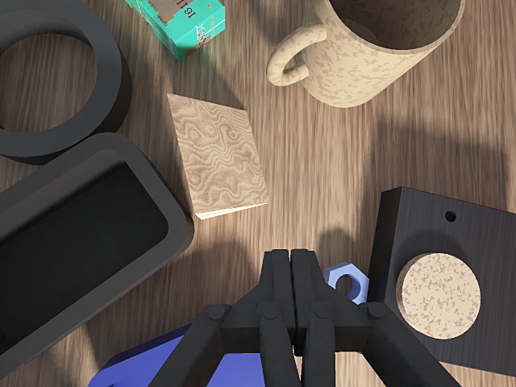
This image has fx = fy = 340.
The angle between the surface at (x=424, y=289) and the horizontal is 0°.
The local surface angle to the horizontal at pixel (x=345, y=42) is 89°.
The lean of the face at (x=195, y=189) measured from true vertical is 42°.
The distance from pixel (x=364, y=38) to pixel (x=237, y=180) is 14.4 cm.
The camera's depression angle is 80°.
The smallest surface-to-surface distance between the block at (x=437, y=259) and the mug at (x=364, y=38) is 6.2 cm.
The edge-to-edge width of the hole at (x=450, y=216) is 0.7 cm.
